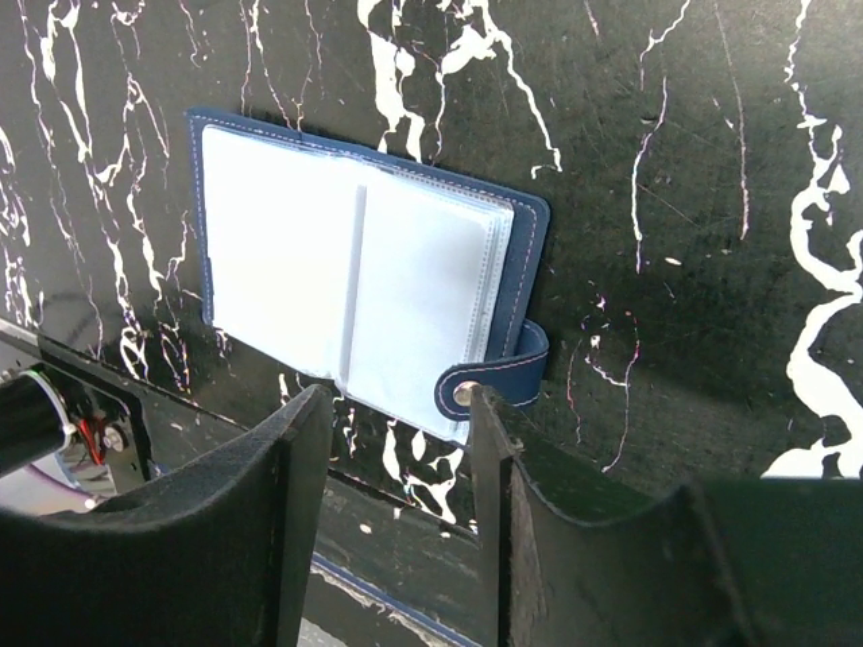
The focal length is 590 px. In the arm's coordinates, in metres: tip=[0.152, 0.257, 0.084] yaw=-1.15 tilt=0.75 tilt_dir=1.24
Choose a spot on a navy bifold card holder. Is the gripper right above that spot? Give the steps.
Navy bifold card holder: pixel (372, 252)
Where the gripper would land: (509, 321)
Offset right in the image ≈ -0.052 m
Offset up in the image ≈ 0.018 m
Image right, in the arm's axes = (cos(yaw), sin(yaw)) = (cos(-1.15), sin(-1.15)) = (0.408, -0.913)
Image up, in the arm's axes = (-sin(yaw), cos(yaw)) = (0.913, 0.408)
Move = offset right · image right + offset up · image up = -0.052 · (0.408, -0.913) + 0.018 · (0.913, 0.408) = (-0.005, 0.055) m
New position = tip + move = (0.152, 0.257) + (-0.005, 0.055) = (0.147, 0.312) m
Distance to move = √((-0.005)² + 0.055²) = 0.055 m
Lined up (within 0.02 m)? 0.055 ≥ 0.02, so no
